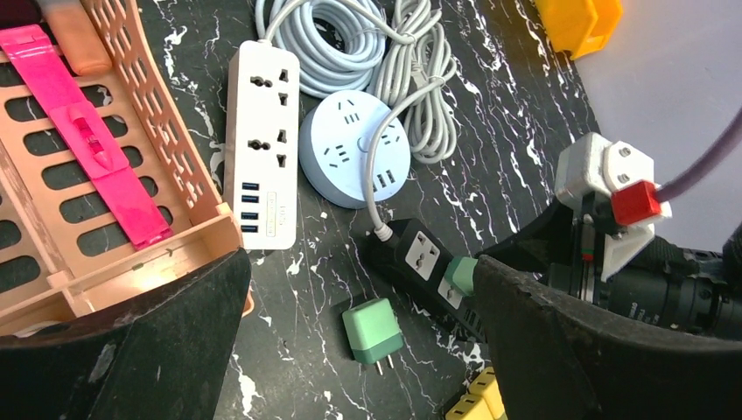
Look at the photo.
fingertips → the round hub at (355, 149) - 21 centimeters.
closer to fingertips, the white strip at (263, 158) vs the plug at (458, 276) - The white strip.
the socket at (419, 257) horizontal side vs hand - Right.
